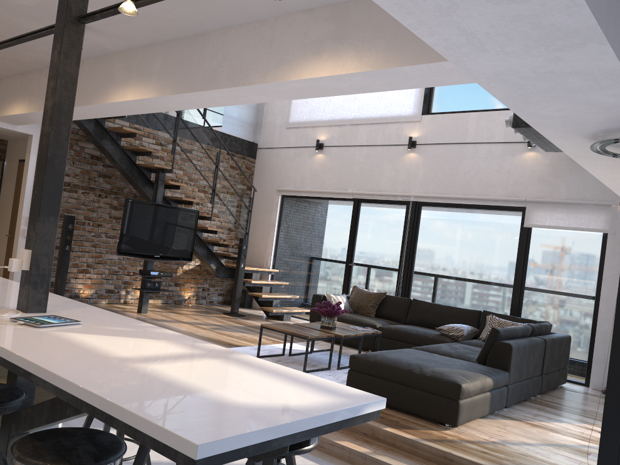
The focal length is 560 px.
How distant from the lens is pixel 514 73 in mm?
2443

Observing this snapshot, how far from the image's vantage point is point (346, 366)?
5687 mm

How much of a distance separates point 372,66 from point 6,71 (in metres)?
4.76

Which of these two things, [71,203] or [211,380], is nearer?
[211,380]

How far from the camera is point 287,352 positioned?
612 centimetres

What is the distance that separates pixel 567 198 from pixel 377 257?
2796 mm

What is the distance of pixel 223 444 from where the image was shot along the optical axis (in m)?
1.30

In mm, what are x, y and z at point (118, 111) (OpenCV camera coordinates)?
(-1793, -1134, 5214)

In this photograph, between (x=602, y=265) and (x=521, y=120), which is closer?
(x=521, y=120)

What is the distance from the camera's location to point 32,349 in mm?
1922

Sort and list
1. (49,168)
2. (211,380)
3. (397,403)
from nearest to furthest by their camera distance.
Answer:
1. (211,380)
2. (49,168)
3. (397,403)

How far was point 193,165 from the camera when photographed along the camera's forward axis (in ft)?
25.8

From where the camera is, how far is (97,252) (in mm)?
7877

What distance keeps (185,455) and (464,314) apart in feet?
19.7

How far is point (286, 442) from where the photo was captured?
150 centimetres

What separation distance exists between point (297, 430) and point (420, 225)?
22.0ft

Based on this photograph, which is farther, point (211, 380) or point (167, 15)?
point (167, 15)

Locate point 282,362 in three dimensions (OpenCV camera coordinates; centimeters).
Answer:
(-28, 131, 556)

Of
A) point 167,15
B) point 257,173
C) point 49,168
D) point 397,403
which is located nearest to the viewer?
point 49,168

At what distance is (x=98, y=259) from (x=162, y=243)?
107 cm

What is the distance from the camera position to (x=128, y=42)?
15.0ft

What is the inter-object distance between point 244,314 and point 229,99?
205 inches

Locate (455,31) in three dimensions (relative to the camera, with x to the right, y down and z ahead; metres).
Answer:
(0.54, -0.75, 2.09)
